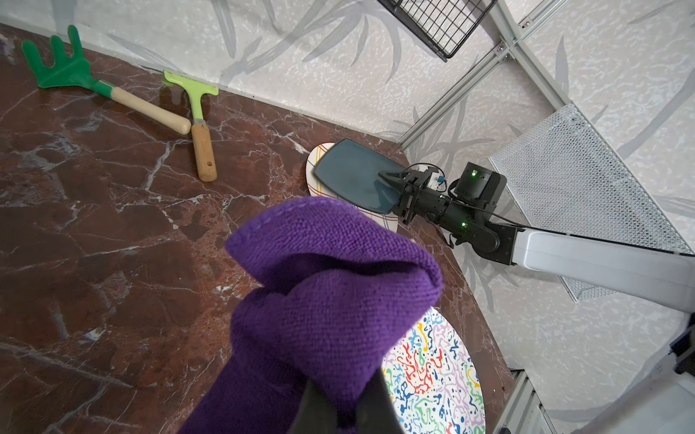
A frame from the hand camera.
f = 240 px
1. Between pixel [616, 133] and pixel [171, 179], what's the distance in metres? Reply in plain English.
Approximately 0.851m.
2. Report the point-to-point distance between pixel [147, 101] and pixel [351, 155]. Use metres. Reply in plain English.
About 0.363m, straight-line.
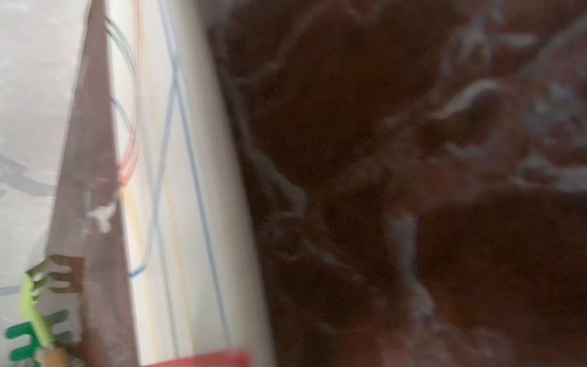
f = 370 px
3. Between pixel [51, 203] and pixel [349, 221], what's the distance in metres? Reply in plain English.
Approximately 0.422m.
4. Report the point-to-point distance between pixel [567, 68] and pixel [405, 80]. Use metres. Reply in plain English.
About 0.036m, straight-line.
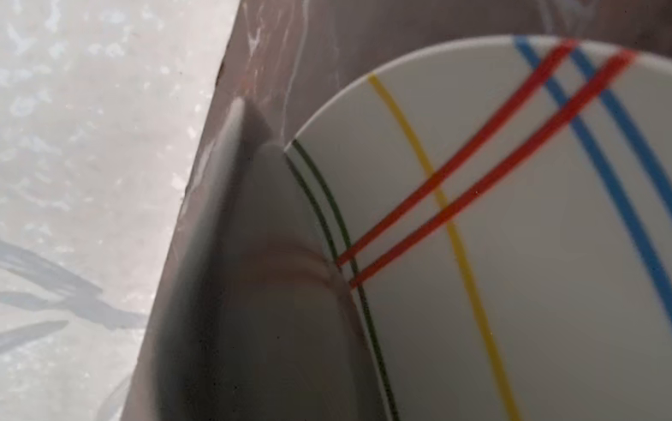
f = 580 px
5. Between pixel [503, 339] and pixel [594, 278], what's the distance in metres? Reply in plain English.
Approximately 0.025m.
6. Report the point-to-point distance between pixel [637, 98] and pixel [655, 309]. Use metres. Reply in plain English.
About 0.032m, straight-line.
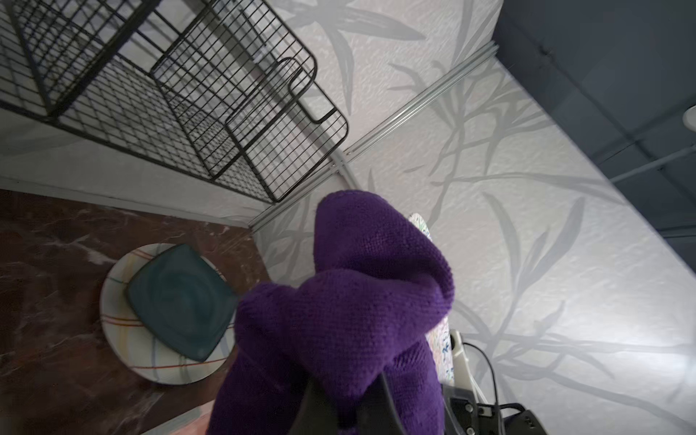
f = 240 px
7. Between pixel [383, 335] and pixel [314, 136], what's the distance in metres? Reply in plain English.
Approximately 0.636m.
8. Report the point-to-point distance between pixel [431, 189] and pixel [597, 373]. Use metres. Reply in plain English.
About 0.577m, straight-line.
